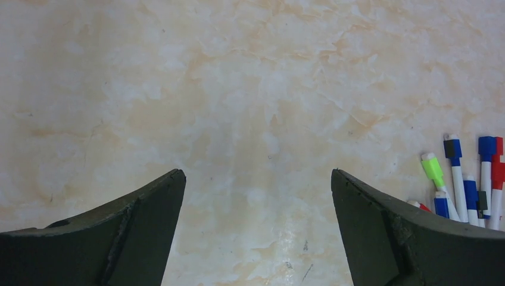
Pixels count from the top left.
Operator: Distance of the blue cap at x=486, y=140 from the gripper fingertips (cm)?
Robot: 34.6
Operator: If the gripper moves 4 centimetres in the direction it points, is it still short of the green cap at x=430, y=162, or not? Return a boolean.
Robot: true
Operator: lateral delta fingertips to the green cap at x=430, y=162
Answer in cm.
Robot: right 20.4
